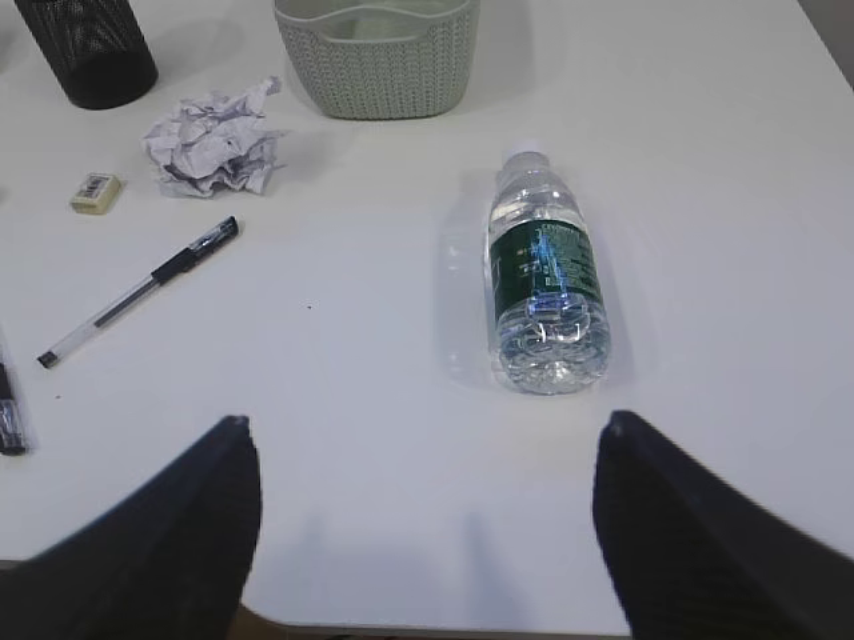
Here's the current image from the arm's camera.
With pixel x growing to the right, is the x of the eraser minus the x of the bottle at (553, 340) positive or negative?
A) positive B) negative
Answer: B
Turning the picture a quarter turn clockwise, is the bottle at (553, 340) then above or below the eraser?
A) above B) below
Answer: B
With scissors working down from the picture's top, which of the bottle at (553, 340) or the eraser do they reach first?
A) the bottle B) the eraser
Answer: B
